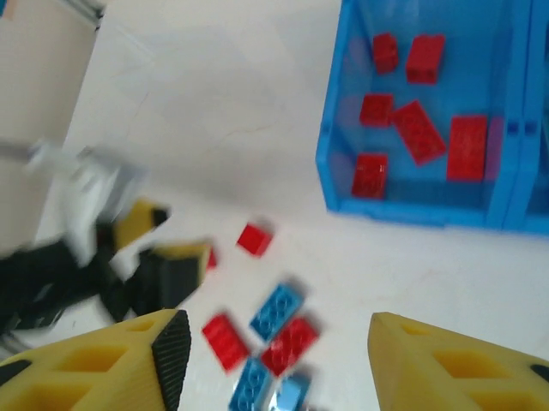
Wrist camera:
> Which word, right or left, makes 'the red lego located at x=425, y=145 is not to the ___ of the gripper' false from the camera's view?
right
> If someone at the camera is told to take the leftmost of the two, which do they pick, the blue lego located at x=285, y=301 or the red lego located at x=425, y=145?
the blue lego
